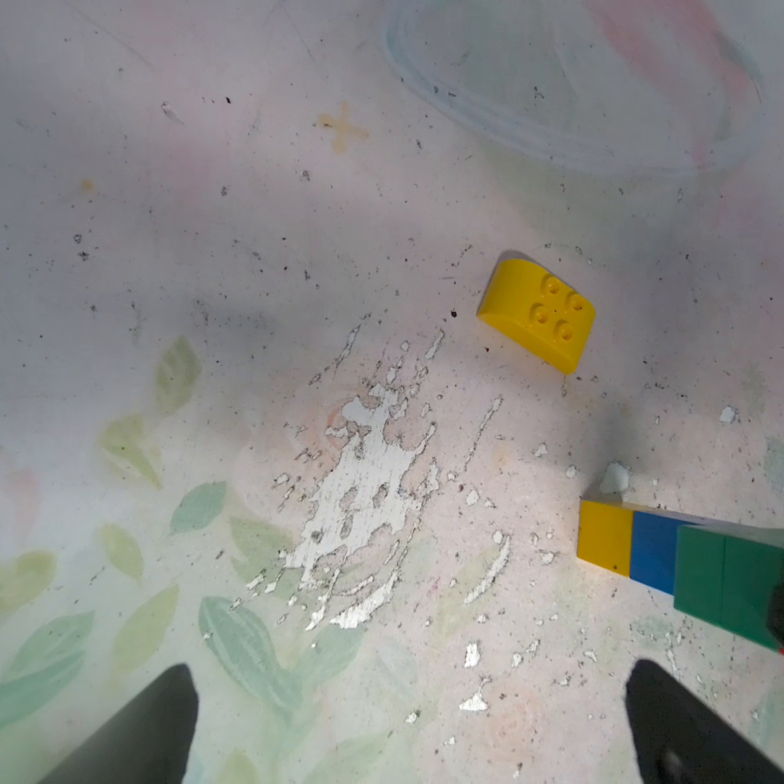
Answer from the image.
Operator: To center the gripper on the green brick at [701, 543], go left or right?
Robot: Right.
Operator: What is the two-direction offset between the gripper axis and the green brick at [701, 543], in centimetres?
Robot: 11.3 cm right, then 2.9 cm down.
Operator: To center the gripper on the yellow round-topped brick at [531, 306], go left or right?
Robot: Right.
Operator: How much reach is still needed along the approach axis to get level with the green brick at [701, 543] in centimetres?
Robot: Approx. 7.0 cm.
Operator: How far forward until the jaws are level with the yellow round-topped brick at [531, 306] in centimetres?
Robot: Approx. 15.9 cm.
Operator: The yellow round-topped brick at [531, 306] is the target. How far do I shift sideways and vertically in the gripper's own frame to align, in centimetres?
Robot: 6.1 cm right, then 3.6 cm up.
